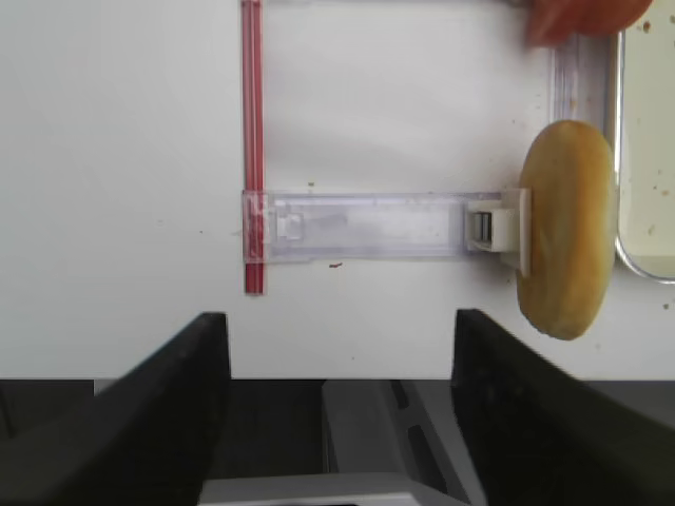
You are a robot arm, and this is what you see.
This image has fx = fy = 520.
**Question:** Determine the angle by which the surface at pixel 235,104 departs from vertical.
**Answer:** 90°

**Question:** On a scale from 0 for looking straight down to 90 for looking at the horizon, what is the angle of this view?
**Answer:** 7°

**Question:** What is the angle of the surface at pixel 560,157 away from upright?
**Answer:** 4°

